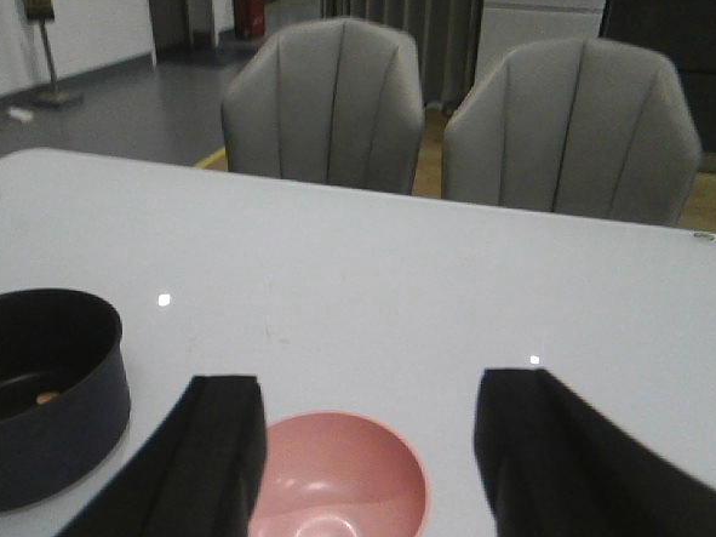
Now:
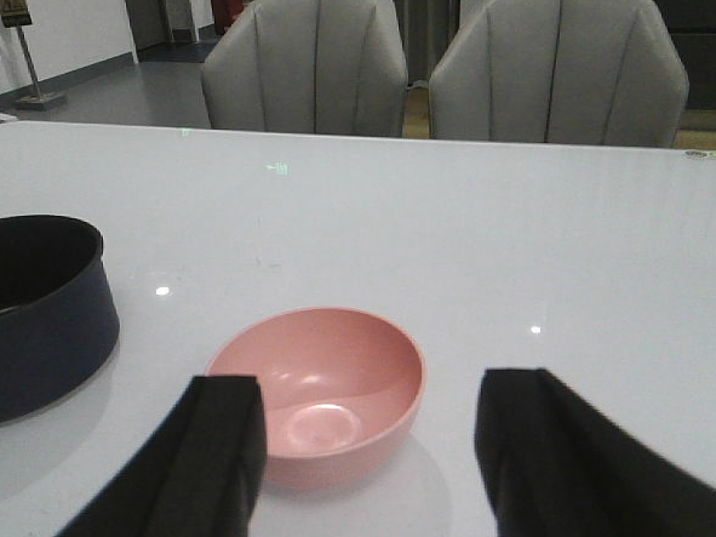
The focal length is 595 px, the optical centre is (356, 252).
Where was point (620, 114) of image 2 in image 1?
[632, 175]
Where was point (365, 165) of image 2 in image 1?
[377, 227]
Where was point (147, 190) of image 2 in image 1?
[162, 241]
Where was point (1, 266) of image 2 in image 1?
[20, 335]
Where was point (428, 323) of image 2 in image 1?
[431, 421]
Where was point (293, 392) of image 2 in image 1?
[298, 498]
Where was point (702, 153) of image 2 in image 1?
[708, 235]
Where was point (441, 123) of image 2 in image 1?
[453, 176]
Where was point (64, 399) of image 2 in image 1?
[75, 485]
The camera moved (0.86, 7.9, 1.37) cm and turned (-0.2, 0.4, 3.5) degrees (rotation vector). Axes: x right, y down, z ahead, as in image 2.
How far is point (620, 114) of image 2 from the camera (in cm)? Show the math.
Match in image 1: (632, 175)
Lens distortion: small
Without the rotation = (632, 175) rotated by (0.2, -0.4, -3.5) degrees = (622, 157)
Disparity in y = 157 - 114 = 43 px
Pixels from centre = 157 - 252 = -95 px
Depth = (focal length * move down - pixels from centre * move ahead) / disparity = (595 * 7.9 - (-95) * 1.37) / 43 = (4700.5 - (-130.15)) / 43 = 4830.65 / 43 = 112.3 cm
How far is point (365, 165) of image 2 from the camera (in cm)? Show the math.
Match in image 1: (377, 227)
Lens distortion: small
Without the rotation = (377, 227) rotated by (0.2, -0.4, -3.5) degrees = (371, 224)
Disparity in y = 224 - 165 = 59 px
Pixels from centre = 224 - 252 = -28 px
Depth = (focal length * move down - pixels from centre * move ahead) / disparity = (595 * 7.9 - (-28) * 1.37) / 59 = (4700.5 - (-38.36)) / 59 = 4738.86 / 59 = 80.3 cm
